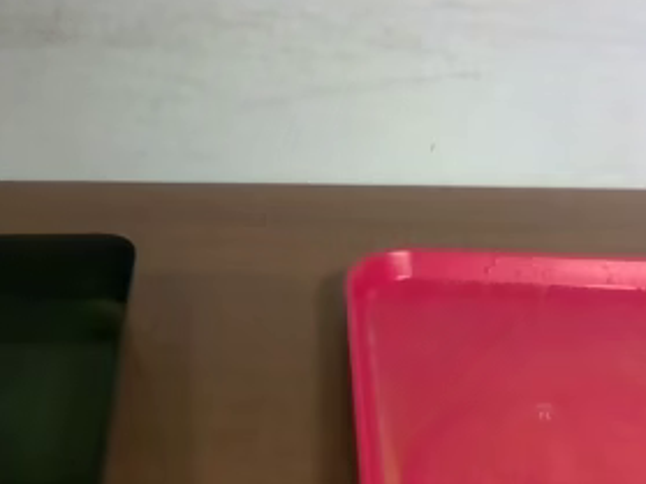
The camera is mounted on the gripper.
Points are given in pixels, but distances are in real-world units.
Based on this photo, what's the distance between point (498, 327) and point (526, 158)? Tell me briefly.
About 20.6 cm, straight-line.

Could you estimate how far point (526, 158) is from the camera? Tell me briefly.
It's 60.5 cm away.

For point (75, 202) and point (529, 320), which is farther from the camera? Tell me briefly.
Point (75, 202) is the more distant one.

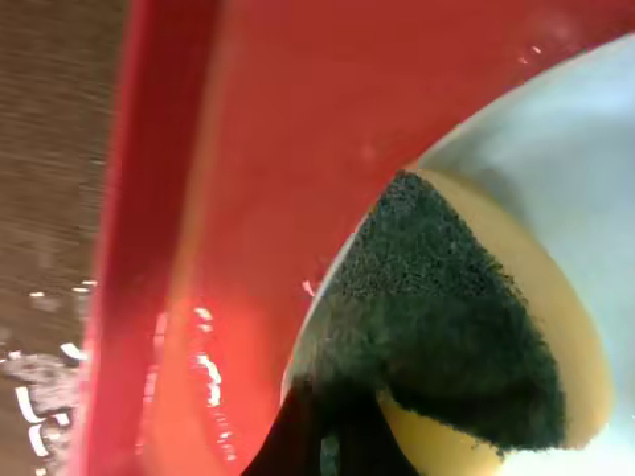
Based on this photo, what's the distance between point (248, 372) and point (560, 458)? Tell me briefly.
About 8.0 cm, straight-line.

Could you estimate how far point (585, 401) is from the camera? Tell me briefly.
It's 9.3 cm away.

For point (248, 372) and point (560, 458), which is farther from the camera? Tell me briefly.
Point (248, 372) is the more distant one.

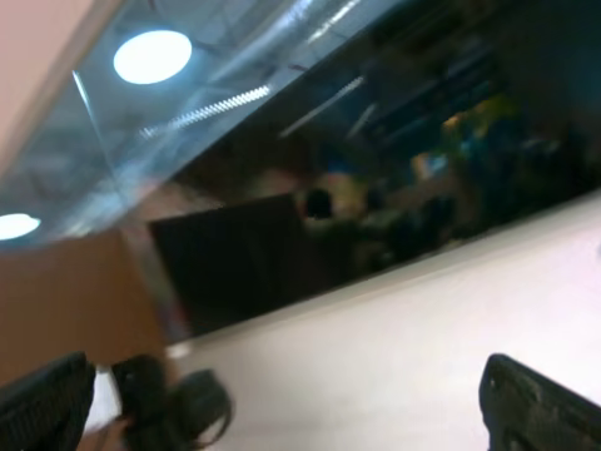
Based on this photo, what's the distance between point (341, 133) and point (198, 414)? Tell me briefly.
About 195.6 cm, straight-line.

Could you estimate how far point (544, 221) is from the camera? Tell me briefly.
It's 63.1 cm away.

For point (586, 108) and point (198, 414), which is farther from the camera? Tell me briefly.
Point (586, 108) is the more distant one.

